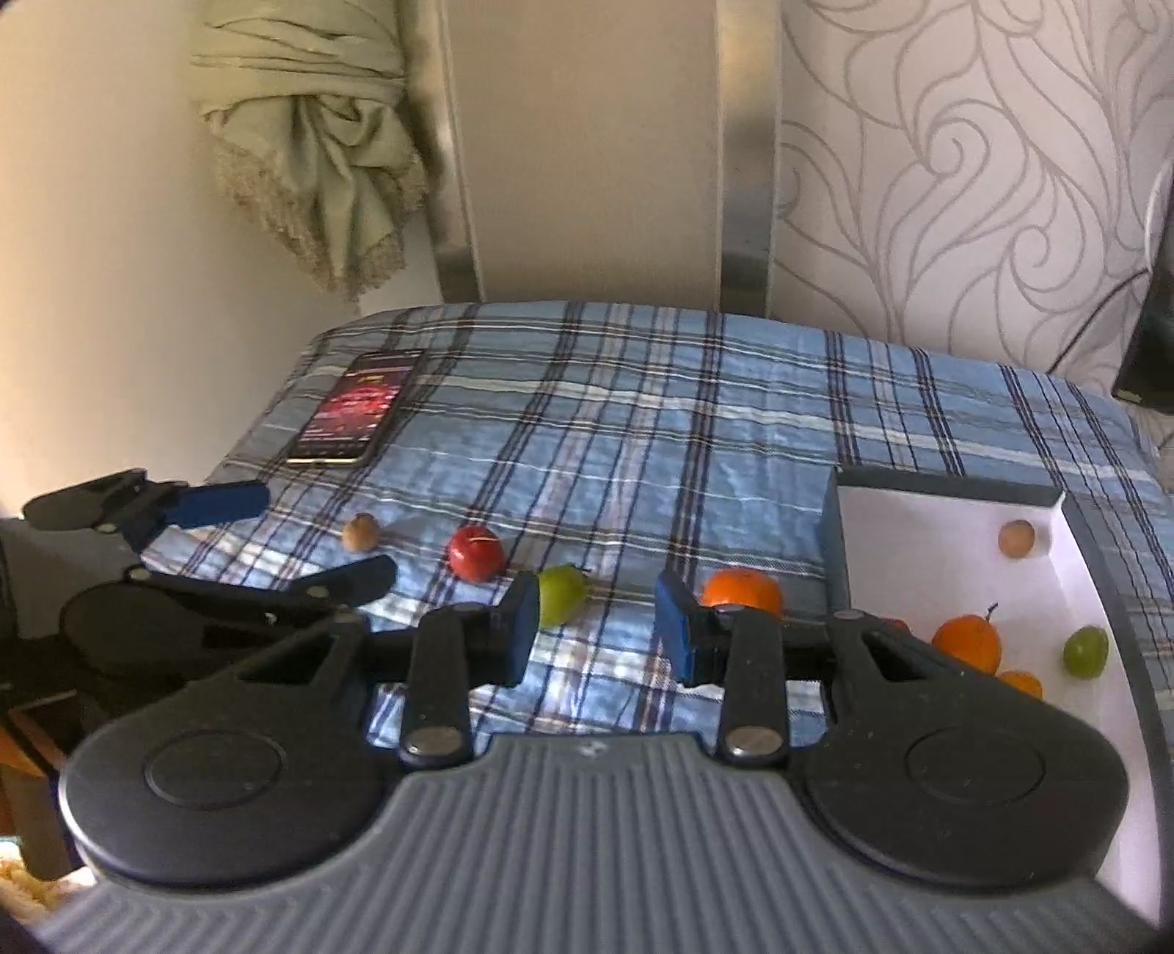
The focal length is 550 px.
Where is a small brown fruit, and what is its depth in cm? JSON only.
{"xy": [360, 534], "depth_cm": 30.2}
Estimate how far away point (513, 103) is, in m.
0.48
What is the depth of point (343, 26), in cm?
36.6
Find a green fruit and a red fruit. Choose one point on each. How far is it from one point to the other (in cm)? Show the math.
Green fruit: at (564, 588), depth ≈ 26.0 cm
Red fruit: at (475, 551), depth ≈ 27.9 cm
Difference across the image ≈ 5.0 cm
Depth difference = 27.9 - 26.0 = 1.9 cm
Total distance = √(difference across the image² + depth difference²) = √(5.0² + 1.9²) = 5.3 cm
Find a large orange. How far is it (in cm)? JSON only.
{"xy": [735, 584], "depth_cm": 24.2}
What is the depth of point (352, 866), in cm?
3.5
